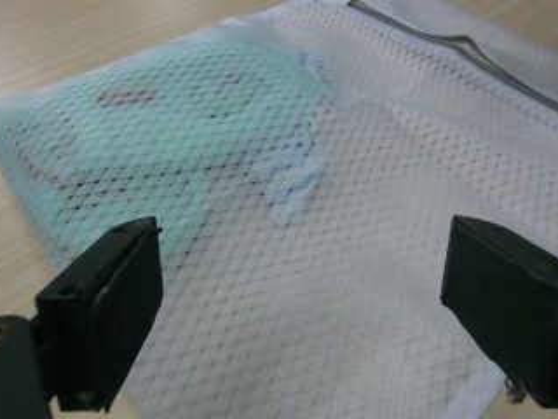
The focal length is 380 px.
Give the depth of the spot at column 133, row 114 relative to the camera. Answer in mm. 216
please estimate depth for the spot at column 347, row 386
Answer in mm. 155
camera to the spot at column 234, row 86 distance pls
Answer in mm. 237
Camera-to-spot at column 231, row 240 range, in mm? 190
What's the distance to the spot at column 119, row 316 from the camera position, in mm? 74
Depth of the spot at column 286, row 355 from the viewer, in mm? 160
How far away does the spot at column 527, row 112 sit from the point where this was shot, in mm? 268
